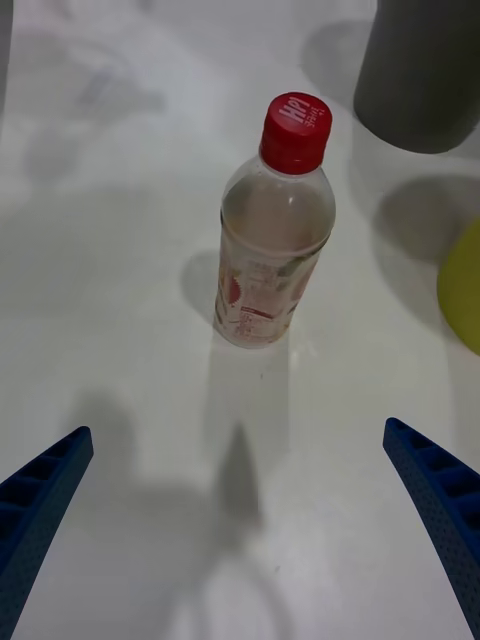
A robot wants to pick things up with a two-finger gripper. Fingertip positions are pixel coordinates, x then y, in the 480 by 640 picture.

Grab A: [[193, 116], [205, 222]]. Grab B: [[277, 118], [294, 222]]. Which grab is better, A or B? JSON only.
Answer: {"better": "B", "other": "misses"}

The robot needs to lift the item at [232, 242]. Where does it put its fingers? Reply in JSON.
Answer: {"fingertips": [[226, 174], [348, 173]]}

